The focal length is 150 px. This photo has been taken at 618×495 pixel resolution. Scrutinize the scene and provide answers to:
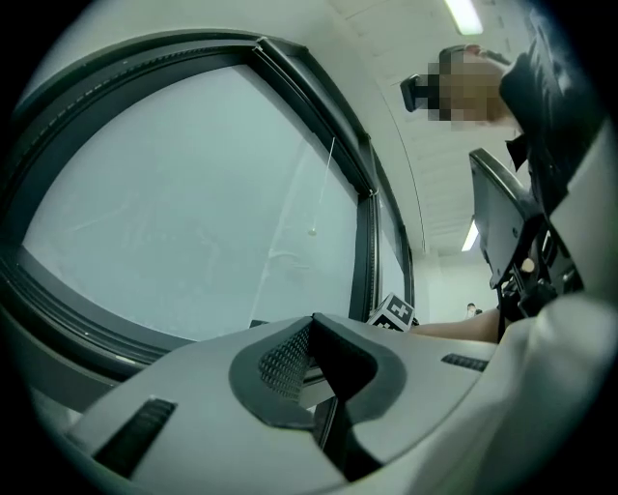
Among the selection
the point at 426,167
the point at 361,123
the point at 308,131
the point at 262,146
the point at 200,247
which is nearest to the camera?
the point at 200,247

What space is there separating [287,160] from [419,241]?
323.6 centimetres

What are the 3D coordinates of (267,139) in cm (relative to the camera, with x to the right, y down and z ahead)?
(-11.2, -28.5, 32.5)

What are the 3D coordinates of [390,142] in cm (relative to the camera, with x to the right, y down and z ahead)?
(81.4, -107.1, 118.4)

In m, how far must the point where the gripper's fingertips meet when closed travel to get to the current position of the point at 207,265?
0.194

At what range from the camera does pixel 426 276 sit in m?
2.833

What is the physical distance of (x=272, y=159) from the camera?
13.07 inches

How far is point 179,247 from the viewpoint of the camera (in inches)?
6.71

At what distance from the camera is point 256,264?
270 millimetres

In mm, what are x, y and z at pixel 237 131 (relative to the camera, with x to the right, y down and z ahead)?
(-166, -264, 257)

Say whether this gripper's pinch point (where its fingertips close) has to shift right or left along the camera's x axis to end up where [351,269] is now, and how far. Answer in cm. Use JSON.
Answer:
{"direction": "right", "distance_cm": 15.8}

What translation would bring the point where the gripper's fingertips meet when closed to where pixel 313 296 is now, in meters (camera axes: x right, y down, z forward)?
(0.000, 0.079, 0.274)

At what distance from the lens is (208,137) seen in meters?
0.207

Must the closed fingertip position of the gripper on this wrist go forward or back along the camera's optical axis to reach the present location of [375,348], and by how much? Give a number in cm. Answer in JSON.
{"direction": "back", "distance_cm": 4.9}

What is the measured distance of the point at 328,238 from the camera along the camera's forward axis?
0.482m

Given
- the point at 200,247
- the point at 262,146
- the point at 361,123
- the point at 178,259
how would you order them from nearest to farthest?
1. the point at 178,259
2. the point at 200,247
3. the point at 262,146
4. the point at 361,123

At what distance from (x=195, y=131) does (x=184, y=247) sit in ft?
0.717

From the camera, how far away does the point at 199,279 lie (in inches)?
7.39

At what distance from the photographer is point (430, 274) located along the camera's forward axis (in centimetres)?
280.2

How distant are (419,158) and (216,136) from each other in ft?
6.334

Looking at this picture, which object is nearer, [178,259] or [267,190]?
[178,259]

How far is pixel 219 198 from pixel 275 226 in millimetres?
130

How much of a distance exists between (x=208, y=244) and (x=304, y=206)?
27.3 centimetres

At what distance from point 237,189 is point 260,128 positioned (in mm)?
209

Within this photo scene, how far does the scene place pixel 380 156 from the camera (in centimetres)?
133.7

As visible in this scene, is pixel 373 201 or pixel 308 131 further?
pixel 373 201

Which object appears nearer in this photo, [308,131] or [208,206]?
[208,206]
